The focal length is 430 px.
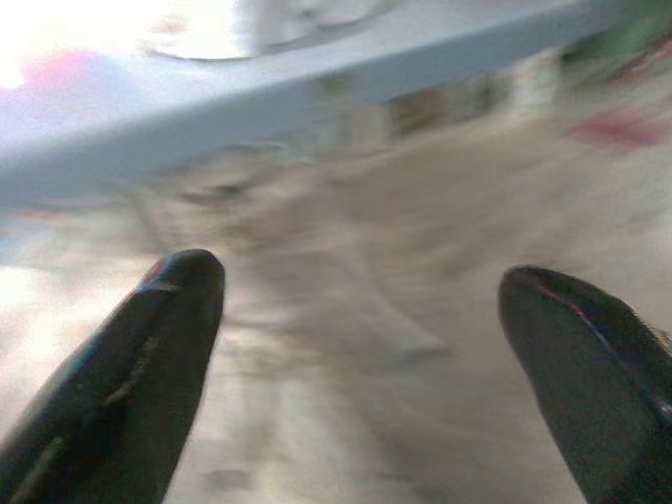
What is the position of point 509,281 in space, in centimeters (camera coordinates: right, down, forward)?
(4.0, 0.7, 10.1)

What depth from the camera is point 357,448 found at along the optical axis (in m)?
0.808

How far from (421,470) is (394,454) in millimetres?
56

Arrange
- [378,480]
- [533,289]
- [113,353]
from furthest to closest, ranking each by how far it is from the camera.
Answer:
[378,480], [533,289], [113,353]

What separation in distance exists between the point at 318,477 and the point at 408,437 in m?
0.183

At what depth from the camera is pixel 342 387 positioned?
33.69 inches

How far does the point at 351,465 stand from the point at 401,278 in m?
0.368

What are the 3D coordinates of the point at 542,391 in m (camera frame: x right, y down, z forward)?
(0.040, 0.028, 0.085)

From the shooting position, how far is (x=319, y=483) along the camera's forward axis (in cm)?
77.6

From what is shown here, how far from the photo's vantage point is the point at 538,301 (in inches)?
3.34

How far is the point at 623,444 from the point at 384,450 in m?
0.821

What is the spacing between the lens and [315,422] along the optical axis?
2.735 ft

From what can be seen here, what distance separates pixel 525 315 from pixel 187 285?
0.068 meters

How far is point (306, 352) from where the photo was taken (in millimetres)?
866

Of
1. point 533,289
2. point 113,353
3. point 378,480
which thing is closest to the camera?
point 113,353

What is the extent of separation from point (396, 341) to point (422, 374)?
0.082 meters

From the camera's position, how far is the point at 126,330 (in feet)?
0.212

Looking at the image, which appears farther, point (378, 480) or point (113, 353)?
point (378, 480)

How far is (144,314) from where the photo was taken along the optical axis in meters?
0.066

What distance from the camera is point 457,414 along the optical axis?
0.825 meters

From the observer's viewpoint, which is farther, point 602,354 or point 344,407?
point 344,407

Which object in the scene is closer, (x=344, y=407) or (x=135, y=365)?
(x=135, y=365)

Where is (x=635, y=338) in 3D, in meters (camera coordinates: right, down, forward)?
(0.045, 0.013, 0.065)
